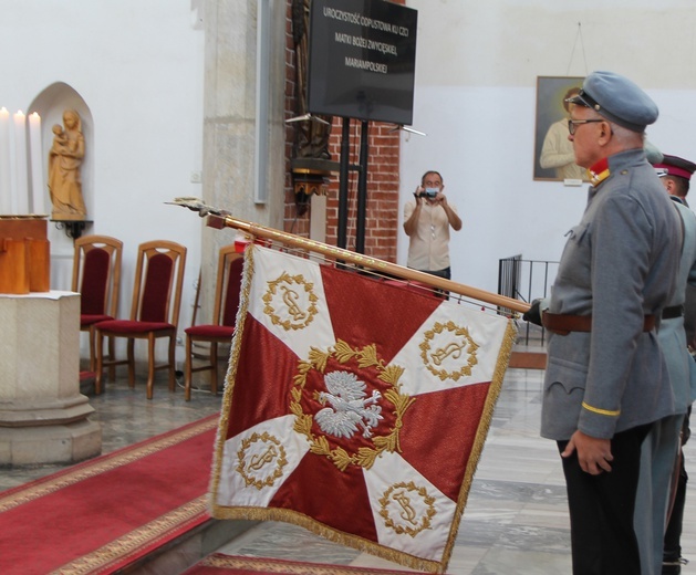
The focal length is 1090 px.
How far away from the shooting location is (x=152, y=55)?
7.54 meters

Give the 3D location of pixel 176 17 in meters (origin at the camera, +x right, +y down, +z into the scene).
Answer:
(-1.17, -1.84, 7.42)

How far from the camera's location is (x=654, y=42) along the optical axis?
37.4 ft

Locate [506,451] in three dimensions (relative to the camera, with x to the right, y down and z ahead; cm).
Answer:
(88, 92, 608)

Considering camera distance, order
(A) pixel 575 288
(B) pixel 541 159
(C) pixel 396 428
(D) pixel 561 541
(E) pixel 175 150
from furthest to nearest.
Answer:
(B) pixel 541 159 > (E) pixel 175 150 > (D) pixel 561 541 > (C) pixel 396 428 > (A) pixel 575 288

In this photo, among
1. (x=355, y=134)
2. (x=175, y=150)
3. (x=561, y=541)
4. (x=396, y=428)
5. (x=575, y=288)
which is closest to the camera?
(x=575, y=288)

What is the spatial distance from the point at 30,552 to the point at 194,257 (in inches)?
161

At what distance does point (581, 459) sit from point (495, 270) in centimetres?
929

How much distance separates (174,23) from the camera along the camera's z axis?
293 inches

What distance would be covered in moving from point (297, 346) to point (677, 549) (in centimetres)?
161

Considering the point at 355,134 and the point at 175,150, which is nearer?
the point at 175,150

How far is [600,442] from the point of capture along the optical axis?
2.53m

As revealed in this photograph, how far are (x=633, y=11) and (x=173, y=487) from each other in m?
8.55

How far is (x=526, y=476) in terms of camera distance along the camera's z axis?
5.50 metres

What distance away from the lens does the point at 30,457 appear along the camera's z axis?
5.04m

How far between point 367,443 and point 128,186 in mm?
4761

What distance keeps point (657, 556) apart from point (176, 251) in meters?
5.09

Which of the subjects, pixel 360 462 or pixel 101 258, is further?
pixel 101 258

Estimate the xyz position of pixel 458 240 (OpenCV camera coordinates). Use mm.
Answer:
(1209, -514, 11898)

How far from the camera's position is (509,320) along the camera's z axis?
325 centimetres

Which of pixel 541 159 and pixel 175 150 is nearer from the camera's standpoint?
pixel 175 150

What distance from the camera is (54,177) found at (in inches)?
311

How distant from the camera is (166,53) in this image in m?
7.51
